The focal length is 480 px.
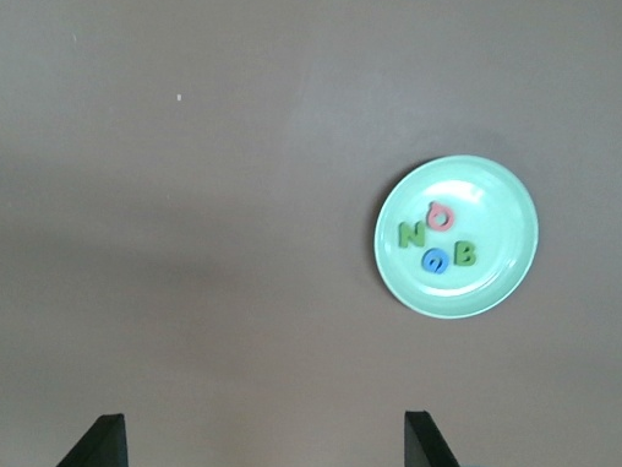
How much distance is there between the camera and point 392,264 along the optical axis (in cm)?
58.5

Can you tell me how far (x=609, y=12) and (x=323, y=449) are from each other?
643 millimetres

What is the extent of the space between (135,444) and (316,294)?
1.059 feet

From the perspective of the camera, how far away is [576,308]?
0.62m

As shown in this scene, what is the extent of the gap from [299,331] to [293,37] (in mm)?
356

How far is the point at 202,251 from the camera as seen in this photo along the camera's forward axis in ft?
1.92

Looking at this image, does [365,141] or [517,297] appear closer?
[365,141]

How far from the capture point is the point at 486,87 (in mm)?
569

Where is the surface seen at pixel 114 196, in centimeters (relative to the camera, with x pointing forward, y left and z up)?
(56.9, 23.9, 4.5)

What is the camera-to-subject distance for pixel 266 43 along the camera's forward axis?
0.55m

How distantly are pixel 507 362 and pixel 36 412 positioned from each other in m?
0.63

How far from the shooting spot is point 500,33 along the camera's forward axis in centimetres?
55.9

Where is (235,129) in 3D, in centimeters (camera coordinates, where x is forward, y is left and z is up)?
(56.3, 9.0, 12.3)

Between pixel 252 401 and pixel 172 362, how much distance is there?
11.9cm

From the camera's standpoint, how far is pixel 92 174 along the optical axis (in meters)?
0.56

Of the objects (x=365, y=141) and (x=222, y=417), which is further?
(x=222, y=417)

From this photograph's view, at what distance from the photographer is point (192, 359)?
60.8 cm

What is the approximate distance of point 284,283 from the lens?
59.7 cm

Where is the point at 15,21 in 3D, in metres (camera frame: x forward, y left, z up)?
(0.532, 0.336, 0.241)

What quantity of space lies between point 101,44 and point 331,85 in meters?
0.27

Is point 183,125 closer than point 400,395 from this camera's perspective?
Yes
